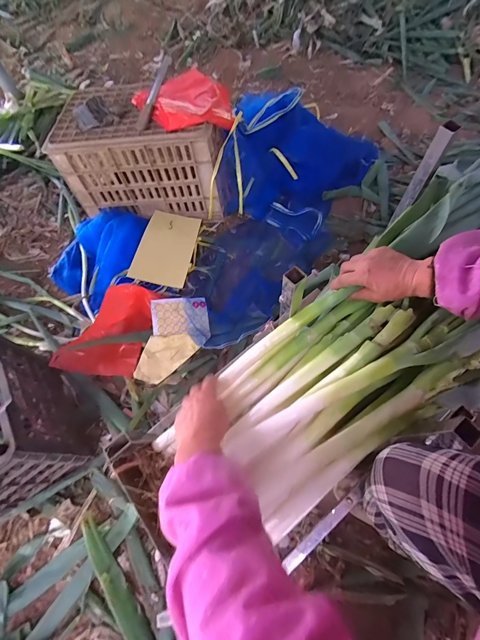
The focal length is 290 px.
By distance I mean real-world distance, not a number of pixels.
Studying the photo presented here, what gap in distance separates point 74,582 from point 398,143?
168.1cm

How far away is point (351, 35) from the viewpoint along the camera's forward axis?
154.9 cm

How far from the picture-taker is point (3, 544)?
67.0cm

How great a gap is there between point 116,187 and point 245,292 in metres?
0.53

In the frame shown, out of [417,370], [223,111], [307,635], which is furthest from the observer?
[223,111]

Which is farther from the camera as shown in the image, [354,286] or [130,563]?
[130,563]

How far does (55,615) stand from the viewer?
59.7cm

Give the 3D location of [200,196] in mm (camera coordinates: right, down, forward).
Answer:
(-131, -405, 962)

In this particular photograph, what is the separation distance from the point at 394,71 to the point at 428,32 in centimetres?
29.7

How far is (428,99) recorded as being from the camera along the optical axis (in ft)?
4.28

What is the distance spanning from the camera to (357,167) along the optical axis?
3.475 ft

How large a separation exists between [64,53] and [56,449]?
7.363 feet

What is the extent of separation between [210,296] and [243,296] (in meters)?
0.10

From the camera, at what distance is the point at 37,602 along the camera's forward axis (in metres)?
0.62

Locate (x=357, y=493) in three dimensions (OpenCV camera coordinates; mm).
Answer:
(205, 303, 513)

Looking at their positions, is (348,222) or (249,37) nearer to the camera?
(348,222)

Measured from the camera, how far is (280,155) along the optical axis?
969mm

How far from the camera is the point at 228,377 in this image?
0.53 meters

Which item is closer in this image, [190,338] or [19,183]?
[190,338]

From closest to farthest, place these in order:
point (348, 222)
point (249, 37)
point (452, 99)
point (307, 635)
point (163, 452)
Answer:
point (307, 635) → point (163, 452) → point (348, 222) → point (452, 99) → point (249, 37)

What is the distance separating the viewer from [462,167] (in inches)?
39.73

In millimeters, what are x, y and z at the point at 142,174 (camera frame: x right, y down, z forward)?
(-298, -445, 899)

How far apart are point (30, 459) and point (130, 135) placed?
83.4 centimetres
